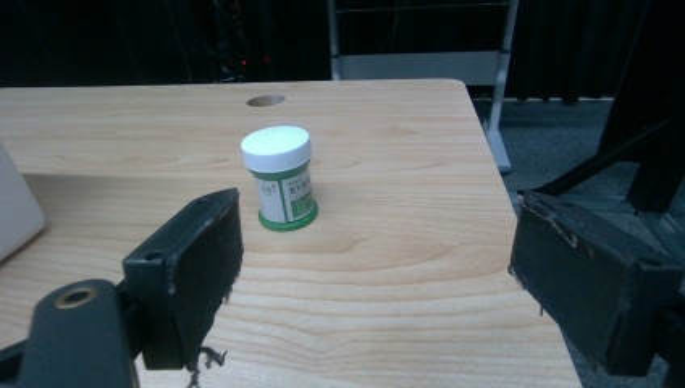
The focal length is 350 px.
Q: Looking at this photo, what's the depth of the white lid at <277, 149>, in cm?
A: 19 centimetres
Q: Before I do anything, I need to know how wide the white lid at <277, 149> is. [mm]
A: 37 millimetres
